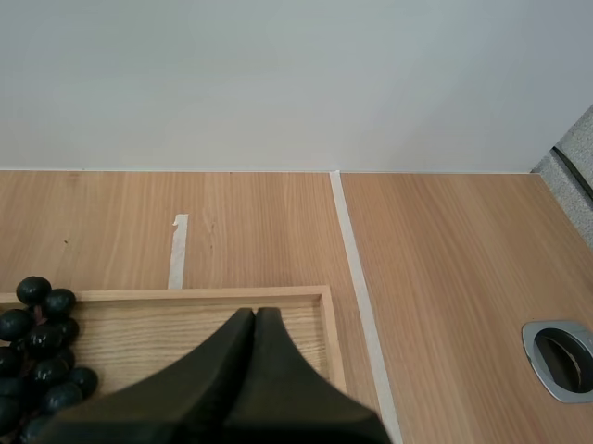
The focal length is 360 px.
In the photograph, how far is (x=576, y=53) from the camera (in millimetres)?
322

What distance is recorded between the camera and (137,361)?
26.3 centimetres

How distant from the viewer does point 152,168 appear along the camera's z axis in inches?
15.03

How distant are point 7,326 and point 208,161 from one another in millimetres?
223

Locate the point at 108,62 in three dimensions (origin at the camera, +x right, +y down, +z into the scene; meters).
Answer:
(-0.150, -0.130, 0.282)

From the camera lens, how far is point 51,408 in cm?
20.4

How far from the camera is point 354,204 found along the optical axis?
1.273 ft

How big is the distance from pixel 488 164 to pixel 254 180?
0.926 feet

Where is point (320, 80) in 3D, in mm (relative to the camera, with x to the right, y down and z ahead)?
(19, -128, 316)

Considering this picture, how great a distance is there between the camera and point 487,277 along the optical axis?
0.353 meters

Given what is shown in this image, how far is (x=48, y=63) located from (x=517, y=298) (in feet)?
1.496

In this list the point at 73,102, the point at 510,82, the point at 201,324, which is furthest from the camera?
the point at 510,82

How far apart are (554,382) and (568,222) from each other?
200 mm

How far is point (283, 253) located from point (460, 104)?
228 millimetres

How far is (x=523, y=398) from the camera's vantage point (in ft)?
0.947

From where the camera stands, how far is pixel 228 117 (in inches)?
13.28

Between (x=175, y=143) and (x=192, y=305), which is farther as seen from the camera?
(x=175, y=143)

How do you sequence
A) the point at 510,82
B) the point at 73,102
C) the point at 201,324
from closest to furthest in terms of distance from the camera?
the point at 201,324 < the point at 73,102 < the point at 510,82

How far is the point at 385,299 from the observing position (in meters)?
0.327

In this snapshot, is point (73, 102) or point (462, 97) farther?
point (462, 97)

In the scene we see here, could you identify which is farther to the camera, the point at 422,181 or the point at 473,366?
the point at 422,181

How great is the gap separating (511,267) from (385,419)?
0.679ft

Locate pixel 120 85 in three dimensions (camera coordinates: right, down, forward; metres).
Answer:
(-0.150, -0.118, 0.299)
